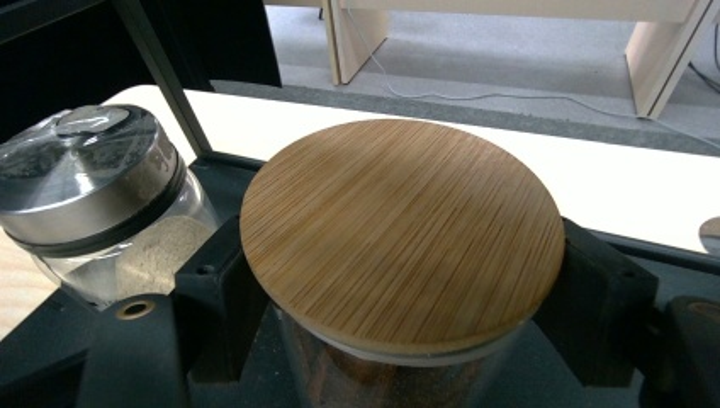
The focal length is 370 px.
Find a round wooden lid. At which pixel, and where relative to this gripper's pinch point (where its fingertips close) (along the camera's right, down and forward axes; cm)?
(403, 226), offset (-0.1, -0.3, -4.9)

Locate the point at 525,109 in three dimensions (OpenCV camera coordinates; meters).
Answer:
(0.664, -0.377, 1.469)

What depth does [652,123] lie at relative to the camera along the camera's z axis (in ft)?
4.378

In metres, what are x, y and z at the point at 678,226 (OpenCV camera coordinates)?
(0.192, 0.014, 0.220)

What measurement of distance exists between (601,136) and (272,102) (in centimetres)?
134.8

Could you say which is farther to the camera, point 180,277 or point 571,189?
point 571,189

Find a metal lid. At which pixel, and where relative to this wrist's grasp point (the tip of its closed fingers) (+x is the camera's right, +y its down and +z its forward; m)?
[92,189], offset (-0.084, -0.011, -0.009)

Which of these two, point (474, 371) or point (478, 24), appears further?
point (478, 24)

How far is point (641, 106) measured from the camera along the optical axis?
1346 mm

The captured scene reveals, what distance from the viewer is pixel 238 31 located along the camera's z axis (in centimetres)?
118.2

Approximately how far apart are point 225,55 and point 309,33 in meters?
0.976

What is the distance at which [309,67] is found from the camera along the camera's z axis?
1808 mm

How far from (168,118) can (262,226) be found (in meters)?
0.356

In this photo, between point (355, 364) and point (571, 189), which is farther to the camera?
point (571, 189)

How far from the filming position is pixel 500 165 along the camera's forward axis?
7.5 cm

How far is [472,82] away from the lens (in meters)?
1.635

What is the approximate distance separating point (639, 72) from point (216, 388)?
5.992 ft

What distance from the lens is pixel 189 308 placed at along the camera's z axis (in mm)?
66

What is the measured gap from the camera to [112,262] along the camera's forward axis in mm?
117
